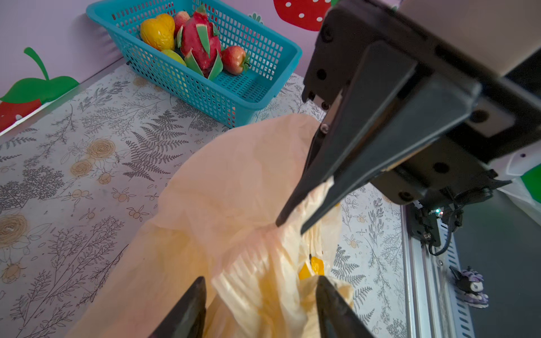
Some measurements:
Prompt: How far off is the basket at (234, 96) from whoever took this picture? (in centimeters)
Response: 31.2 centimeters

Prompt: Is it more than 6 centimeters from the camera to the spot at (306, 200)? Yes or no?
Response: Yes

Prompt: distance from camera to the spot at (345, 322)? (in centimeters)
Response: 6.2 centimeters

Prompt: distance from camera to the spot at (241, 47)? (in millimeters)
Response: 490 millimeters

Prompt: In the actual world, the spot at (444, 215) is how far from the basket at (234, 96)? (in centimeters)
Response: 53.7 centimeters

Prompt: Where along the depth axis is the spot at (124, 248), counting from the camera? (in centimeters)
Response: 27.0 centimeters

